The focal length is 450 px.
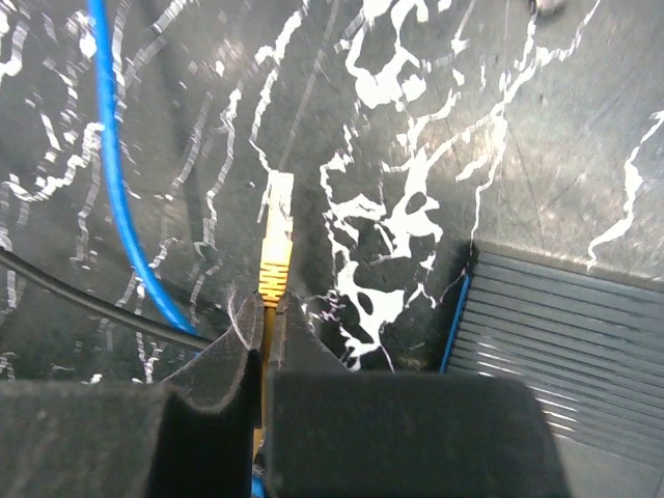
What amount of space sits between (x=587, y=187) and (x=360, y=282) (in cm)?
8.4

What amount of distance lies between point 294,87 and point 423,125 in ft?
0.17

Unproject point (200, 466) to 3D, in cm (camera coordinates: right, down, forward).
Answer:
(-1.5, 2.5, 5.1)

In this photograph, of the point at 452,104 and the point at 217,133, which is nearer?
the point at 452,104

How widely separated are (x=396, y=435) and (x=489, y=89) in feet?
0.51

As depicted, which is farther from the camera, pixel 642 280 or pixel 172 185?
pixel 172 185

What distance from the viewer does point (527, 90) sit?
15.7 cm

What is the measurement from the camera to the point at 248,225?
18.7 cm

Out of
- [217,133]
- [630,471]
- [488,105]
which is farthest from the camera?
[217,133]

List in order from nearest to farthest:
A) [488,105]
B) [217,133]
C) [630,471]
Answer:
[630,471] < [488,105] < [217,133]

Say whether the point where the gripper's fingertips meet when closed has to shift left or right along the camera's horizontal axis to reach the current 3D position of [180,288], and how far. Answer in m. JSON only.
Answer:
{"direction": "left", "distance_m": 0.049}

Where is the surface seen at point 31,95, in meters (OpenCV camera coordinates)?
(-0.146, -0.075, 0.207)

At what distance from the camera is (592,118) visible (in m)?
0.15

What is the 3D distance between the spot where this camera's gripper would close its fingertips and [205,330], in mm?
63

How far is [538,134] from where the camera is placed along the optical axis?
15.8 centimetres

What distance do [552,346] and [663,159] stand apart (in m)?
0.07

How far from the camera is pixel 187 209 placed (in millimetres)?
193

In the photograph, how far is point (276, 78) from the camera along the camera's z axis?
0.581 ft

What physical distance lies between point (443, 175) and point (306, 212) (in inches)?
2.10

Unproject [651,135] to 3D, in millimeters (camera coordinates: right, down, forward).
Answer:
(101, -36, 150)

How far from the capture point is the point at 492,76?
15.9 cm

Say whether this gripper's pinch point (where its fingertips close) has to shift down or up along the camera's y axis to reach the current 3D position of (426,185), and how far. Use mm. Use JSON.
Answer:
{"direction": "up", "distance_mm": 42}

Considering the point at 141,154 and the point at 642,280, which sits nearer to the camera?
the point at 642,280

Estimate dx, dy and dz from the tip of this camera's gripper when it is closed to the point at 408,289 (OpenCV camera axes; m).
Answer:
(0.048, -0.004, 0.026)

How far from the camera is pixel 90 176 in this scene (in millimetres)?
203

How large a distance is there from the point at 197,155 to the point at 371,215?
79 millimetres

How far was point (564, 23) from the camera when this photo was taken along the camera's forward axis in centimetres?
15.3
